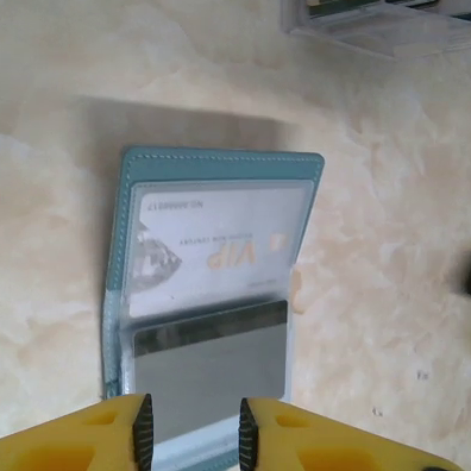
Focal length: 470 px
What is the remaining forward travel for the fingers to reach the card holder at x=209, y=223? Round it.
Roughly 4 inches
